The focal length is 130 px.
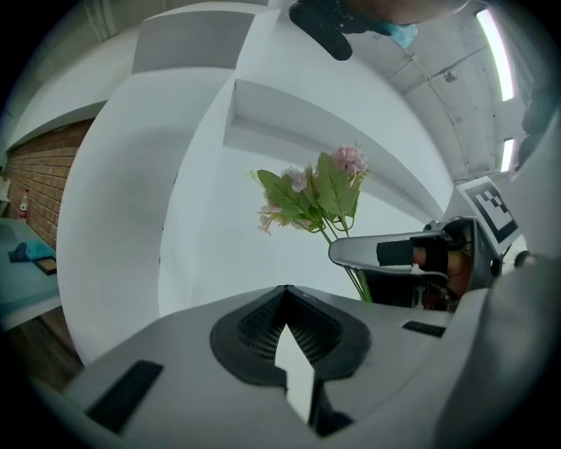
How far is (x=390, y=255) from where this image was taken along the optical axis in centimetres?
8.6

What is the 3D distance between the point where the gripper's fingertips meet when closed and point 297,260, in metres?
0.328

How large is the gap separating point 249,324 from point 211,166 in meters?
0.414

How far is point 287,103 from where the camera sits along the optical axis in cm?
33.3

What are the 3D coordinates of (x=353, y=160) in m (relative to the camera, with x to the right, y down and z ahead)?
(0.080, -0.071, 0.129)

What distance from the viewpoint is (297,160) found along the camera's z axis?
1.505ft

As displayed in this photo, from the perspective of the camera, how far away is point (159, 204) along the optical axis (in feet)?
0.593

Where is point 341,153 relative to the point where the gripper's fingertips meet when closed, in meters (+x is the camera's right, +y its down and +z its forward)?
(0.059, -0.132, 0.022)

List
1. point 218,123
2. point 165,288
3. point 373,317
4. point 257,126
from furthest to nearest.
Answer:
point 257,126 → point 218,123 → point 165,288 → point 373,317

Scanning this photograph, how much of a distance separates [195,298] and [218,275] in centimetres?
11.0

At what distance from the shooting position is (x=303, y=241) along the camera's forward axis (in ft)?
1.440

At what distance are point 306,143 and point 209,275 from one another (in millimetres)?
583

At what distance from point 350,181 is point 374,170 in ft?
2.068

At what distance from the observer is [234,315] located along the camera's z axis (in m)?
0.062

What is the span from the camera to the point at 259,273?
0.391m

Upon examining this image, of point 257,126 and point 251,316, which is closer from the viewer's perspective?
point 251,316

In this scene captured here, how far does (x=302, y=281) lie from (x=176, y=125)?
0.547 metres

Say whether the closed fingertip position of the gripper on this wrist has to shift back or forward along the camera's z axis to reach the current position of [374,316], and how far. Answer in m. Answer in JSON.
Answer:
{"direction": "back", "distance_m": 0.057}

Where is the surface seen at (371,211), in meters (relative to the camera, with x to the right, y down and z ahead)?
(0.417, -0.053, 0.548)

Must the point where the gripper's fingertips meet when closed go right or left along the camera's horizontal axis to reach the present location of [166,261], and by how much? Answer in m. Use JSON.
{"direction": "left", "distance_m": 0.226}

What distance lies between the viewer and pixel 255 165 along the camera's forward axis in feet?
1.359

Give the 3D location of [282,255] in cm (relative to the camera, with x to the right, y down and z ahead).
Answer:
(0.3, 10.4, 41.5)

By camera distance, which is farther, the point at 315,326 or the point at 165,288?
the point at 165,288

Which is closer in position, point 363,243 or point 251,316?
point 251,316

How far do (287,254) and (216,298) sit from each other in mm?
264

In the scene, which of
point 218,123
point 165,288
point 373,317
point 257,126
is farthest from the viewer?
point 257,126

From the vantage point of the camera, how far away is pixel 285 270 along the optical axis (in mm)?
414
